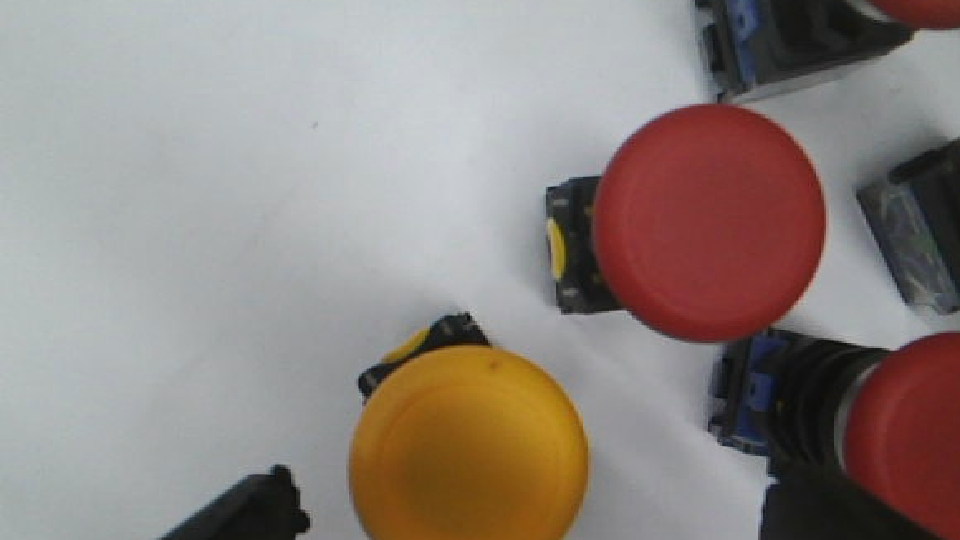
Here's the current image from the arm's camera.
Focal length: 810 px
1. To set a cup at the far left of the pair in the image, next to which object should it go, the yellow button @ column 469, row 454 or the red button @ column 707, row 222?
the yellow button
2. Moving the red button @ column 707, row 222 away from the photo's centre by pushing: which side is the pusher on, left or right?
left
